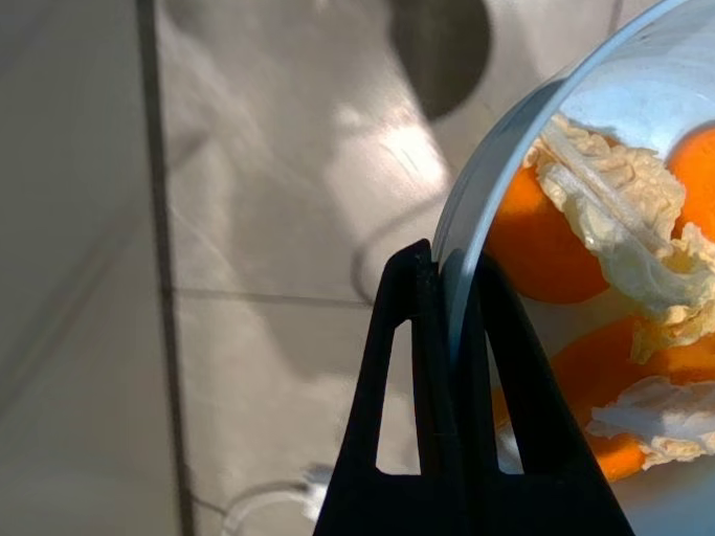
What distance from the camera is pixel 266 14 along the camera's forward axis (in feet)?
1.857

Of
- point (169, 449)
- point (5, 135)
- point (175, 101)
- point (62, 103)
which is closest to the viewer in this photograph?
point (5, 135)

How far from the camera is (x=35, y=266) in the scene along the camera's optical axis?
1.203 ft

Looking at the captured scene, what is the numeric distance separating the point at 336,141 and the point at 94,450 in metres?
0.322

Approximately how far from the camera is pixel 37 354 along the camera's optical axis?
0.375 m

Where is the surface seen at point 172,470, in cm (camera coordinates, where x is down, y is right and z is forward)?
(21.7, -19.7, 71.7)

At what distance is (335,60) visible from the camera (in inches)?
22.88

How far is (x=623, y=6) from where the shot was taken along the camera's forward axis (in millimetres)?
559

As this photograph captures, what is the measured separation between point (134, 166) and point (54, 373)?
190 mm

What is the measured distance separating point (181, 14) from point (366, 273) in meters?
0.281

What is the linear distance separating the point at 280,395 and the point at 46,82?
1.446 ft

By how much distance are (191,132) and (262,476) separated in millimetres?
403

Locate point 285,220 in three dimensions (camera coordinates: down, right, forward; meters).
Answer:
(-0.044, -0.067, 0.644)

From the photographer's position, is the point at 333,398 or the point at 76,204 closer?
the point at 76,204

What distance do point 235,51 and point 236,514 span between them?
20.96 inches

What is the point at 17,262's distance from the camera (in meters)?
0.345

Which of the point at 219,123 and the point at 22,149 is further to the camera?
the point at 219,123

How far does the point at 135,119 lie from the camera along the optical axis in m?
0.522

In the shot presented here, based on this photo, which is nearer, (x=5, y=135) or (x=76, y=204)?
(x=5, y=135)

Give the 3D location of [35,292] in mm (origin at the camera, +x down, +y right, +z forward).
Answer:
(14, -173, 368)

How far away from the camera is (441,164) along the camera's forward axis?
61.7cm

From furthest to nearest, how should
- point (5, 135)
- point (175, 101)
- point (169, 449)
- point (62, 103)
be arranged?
point (169, 449) > point (175, 101) > point (62, 103) > point (5, 135)

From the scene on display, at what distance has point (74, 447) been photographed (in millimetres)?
434
